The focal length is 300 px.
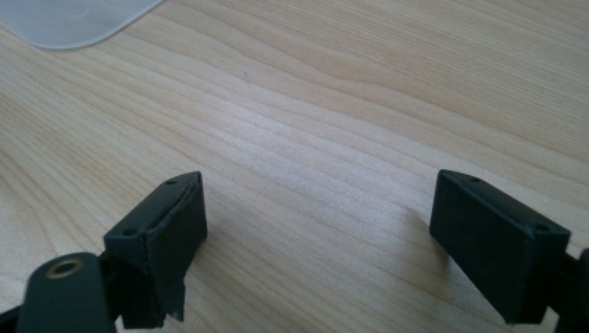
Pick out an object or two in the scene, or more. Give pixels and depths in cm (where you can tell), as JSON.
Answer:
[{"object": "wooden table", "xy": [334, 118], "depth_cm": 12.8}, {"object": "clear sheet", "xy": [70, 21]}]

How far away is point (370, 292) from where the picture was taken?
95mm

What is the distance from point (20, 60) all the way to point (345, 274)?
178 millimetres

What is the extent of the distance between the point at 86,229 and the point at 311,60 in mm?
116

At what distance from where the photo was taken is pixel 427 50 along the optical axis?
14.8 centimetres

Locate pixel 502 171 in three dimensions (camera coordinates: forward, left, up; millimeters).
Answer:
(116, -81, -2)

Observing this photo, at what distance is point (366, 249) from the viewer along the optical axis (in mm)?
102

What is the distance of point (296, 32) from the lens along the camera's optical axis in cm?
15.4

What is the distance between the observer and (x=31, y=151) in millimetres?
120

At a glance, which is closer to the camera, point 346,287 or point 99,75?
point 346,287

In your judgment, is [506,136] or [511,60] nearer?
[506,136]

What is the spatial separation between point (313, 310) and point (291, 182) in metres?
0.044

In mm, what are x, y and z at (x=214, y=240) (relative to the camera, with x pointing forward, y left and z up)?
(103, 27, -25)

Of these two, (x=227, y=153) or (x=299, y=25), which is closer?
(x=227, y=153)

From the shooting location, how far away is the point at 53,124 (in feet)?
0.415

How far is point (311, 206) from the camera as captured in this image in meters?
0.109

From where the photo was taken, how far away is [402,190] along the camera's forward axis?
11.2cm
